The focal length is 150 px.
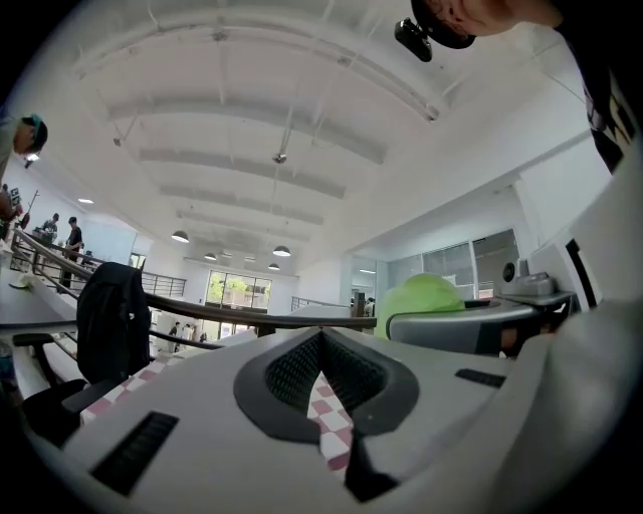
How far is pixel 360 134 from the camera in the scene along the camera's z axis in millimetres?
2070

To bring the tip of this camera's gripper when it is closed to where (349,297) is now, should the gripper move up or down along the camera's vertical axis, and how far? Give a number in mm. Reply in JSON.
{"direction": "down", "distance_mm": 1053}

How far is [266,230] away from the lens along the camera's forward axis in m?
5.480

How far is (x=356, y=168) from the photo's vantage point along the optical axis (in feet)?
9.420

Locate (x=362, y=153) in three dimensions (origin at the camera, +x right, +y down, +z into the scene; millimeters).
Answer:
(711, -1762, 2275)

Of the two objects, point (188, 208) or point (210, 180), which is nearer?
point (210, 180)

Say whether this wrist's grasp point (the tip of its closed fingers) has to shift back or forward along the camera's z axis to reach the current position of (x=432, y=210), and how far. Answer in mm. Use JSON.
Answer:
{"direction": "forward", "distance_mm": 1444}

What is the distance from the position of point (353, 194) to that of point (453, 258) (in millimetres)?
2786

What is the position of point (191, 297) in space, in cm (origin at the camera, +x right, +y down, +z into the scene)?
(-573.2, 189.2, 538.7)

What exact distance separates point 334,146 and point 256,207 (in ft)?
9.946

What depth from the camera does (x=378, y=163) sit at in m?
2.387

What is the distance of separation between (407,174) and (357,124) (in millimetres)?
1106

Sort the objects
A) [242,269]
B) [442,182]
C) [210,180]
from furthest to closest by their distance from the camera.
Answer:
[242,269] → [210,180] → [442,182]

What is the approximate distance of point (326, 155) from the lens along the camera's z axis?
2656 millimetres

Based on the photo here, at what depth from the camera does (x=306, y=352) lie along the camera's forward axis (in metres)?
0.082

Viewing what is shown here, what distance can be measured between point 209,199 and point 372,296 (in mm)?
5728

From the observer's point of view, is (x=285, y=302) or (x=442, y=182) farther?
(x=285, y=302)

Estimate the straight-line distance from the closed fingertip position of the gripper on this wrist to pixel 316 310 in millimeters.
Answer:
2411

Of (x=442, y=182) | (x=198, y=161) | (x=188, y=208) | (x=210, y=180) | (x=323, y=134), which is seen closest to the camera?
(x=442, y=182)

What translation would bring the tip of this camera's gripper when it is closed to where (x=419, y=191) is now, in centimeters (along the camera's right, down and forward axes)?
(130.7, -90.8, 161.8)

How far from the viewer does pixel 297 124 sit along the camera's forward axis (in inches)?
75.11

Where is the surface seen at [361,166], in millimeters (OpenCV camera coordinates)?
(828, -1834, 2802)

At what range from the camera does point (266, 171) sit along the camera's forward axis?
123.31 inches

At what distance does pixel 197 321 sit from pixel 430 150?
8.747 meters

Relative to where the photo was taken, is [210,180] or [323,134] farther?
[210,180]

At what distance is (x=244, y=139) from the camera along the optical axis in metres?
2.332

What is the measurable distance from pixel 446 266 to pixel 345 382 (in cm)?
410.1
